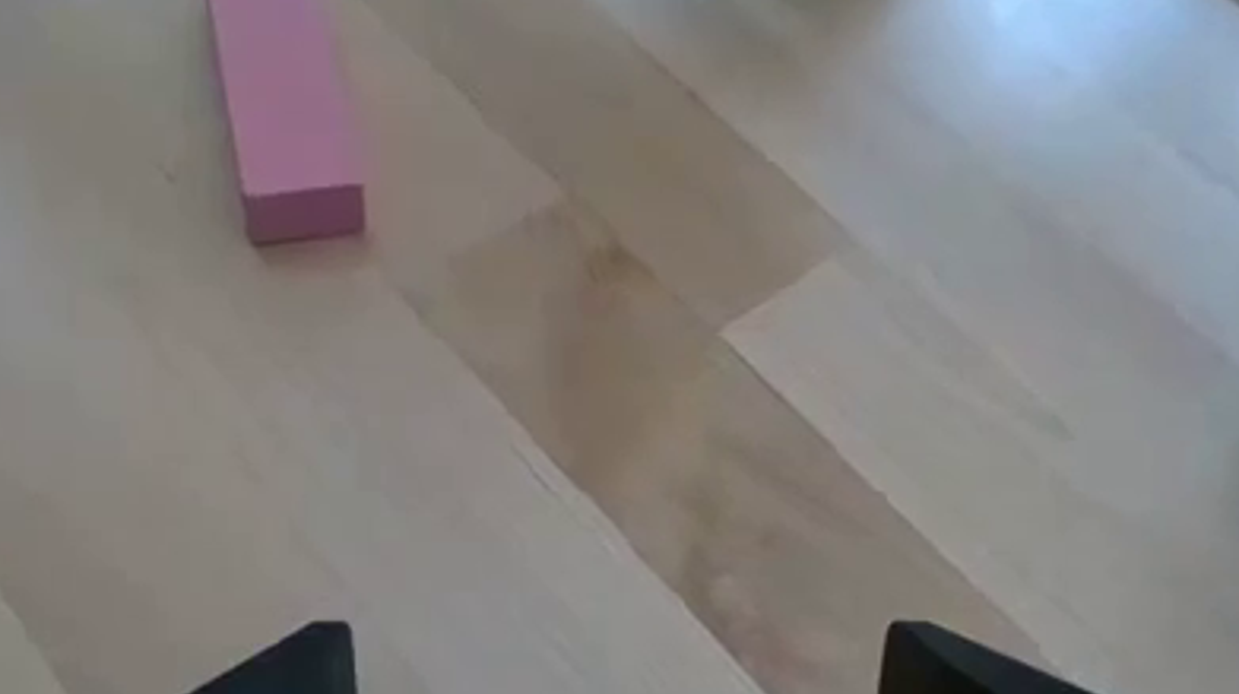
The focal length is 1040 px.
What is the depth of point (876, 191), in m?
0.242
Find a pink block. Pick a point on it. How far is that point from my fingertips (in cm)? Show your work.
Where the fingertips would meet: pixel (636, 682), depth ~ 10.9 cm
Pink block: pixel (296, 134), depth ~ 21.1 cm
Forward = object depth - fingertip depth = 21.1 - 10.9 = 10.2 cm
Right of the fingertips ~ -6.0 cm
Down from the fingertips ~ -9.5 cm
Total distance = sqrt(forward**2 + right**2 + down**2) = sqrt(10.2**2 + (-6.0)**2 + (-9.5)**2) = 15.2 cm
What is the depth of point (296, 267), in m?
0.213
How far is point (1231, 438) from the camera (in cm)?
21.9
